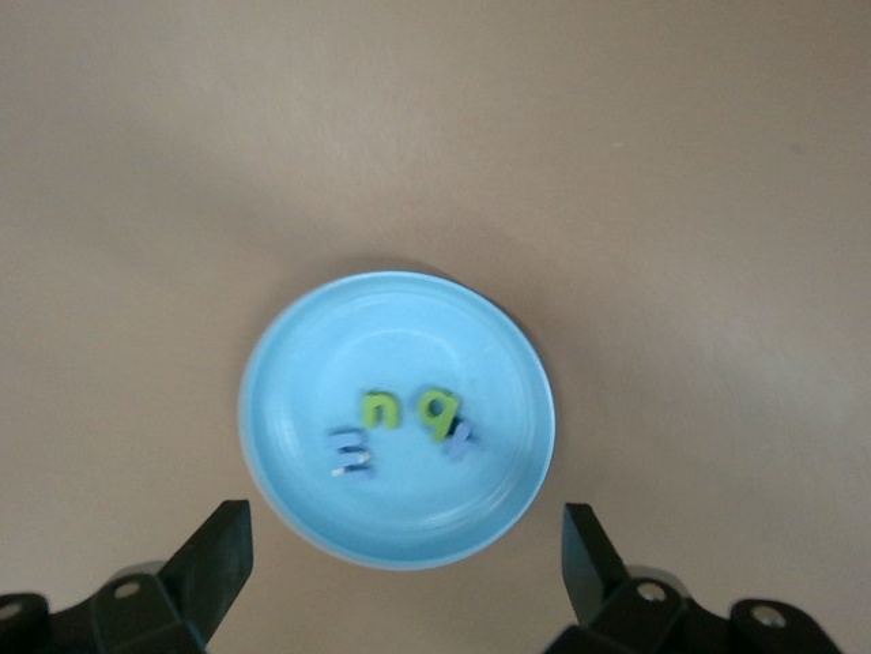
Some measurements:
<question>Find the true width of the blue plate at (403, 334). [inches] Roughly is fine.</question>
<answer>8in</answer>
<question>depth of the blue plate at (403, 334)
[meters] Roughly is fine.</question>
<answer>0.34m</answer>
